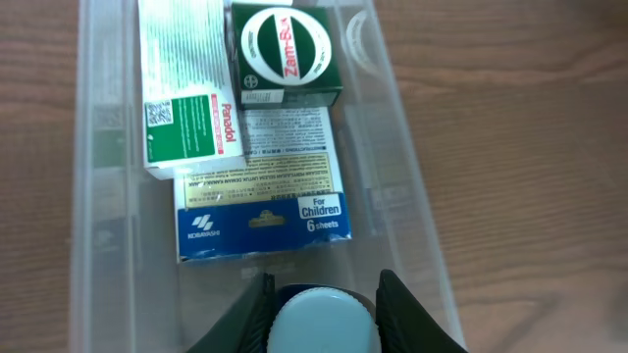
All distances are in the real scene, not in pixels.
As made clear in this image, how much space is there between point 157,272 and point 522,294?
0.256 meters

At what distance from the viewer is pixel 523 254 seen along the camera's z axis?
245 mm

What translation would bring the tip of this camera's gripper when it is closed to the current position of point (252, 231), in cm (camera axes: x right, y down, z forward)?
(-3.7, -0.1, 9.3)

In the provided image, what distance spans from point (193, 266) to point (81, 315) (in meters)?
0.066

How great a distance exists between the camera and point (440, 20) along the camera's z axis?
301mm

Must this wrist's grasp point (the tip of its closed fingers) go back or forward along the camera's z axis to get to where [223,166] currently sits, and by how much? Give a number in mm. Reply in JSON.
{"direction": "forward", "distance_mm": 87}

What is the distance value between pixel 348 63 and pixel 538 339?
25.4 cm

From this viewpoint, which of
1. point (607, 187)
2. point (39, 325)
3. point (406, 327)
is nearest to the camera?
point (406, 327)

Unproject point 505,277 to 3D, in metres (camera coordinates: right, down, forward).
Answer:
(0.141, 0.075, 0.236)

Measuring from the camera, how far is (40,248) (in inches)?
7.42

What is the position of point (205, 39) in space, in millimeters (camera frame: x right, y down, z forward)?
(-63, -78, 180)

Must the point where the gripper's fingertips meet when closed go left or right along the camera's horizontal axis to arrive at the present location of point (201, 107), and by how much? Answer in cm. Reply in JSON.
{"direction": "left", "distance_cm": 6.0}

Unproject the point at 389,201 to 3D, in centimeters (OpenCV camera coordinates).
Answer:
(5.4, 1.8, 23.7)

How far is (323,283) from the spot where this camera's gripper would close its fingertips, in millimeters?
122

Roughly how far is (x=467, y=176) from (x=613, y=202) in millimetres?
140

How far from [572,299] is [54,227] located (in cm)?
36.5

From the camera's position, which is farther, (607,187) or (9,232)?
(607,187)

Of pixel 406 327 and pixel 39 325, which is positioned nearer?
pixel 406 327

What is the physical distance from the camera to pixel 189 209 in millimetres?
183

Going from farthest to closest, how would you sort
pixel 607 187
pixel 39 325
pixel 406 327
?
pixel 607 187 → pixel 39 325 → pixel 406 327

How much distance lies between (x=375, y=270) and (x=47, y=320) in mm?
198

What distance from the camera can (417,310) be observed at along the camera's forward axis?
69 mm

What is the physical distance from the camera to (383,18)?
28.9 centimetres

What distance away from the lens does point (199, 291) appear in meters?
0.197

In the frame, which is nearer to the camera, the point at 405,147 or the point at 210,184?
the point at 210,184

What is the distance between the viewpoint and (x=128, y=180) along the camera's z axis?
0.208 m

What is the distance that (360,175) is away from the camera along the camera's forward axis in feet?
0.786
